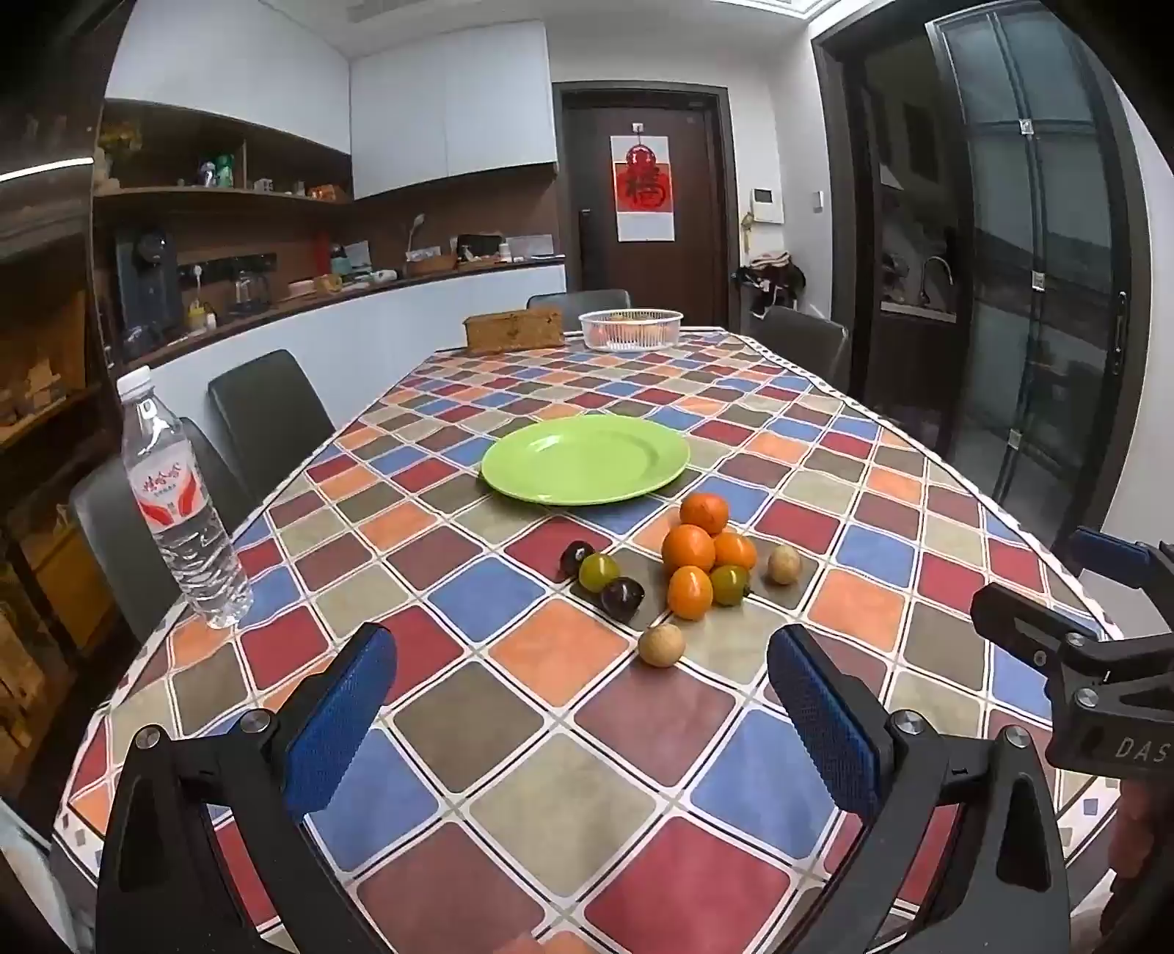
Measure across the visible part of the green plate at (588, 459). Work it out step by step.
Real size ≈ 21.9 cm
Opposite edges: (481, 470), (688, 449)
Size in the image = √((688 − 481)² + (470 − 449)²) = 208 px
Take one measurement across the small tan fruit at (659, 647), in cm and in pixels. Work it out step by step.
Real size ≈ 2.7 cm
Opposite edges: (645, 662), (679, 628)
Size in the image = √((679 − 645)² + (662 − 628)²) = 48 px
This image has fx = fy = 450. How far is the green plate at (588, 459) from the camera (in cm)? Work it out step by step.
Distance = focal length × real size ÷ size in the image = 450 × 21.9 ÷ 208 = 47.4 cm
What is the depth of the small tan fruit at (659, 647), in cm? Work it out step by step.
Distance = focal length × real size ÷ size in the image = 450 × 2.7 ÷ 48 = 25.3 cm
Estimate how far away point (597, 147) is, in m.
1.988
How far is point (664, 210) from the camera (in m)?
2.185
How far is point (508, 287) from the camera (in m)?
1.973
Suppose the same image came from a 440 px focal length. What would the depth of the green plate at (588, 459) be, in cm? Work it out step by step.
Distance = focal length × real size ÷ size in the image = 440 × 21.9 ÷ 208 = 46.3 cm
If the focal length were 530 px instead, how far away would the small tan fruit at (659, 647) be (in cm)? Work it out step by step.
Distance = focal length × real size ÷ size in the image = 530 × 2.7 ÷ 48 = 29.8 cm
